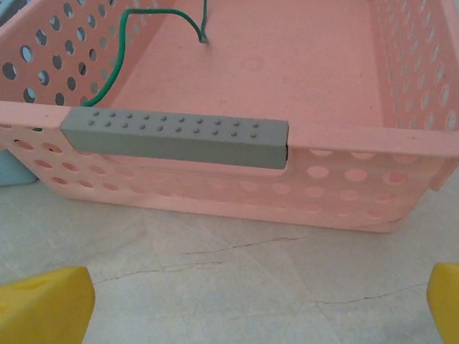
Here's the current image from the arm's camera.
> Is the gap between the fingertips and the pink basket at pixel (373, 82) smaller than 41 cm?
Yes.
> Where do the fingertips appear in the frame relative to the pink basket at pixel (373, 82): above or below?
Below.
